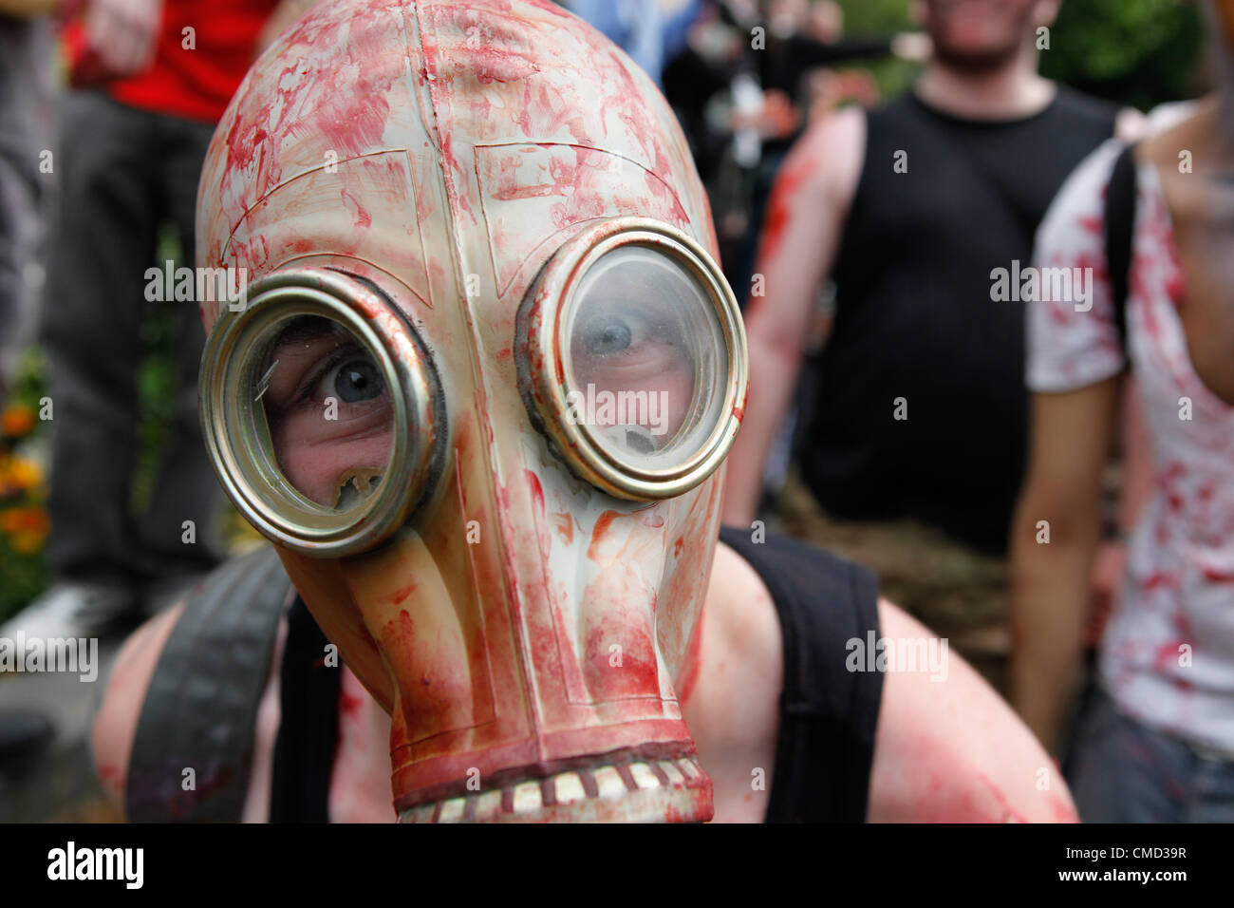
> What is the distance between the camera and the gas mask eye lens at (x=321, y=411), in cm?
approximately 45.3 centimetres
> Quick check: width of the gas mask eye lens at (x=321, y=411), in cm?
approximately 8.1 centimetres
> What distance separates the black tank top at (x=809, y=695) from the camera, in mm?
approximately 509 millimetres
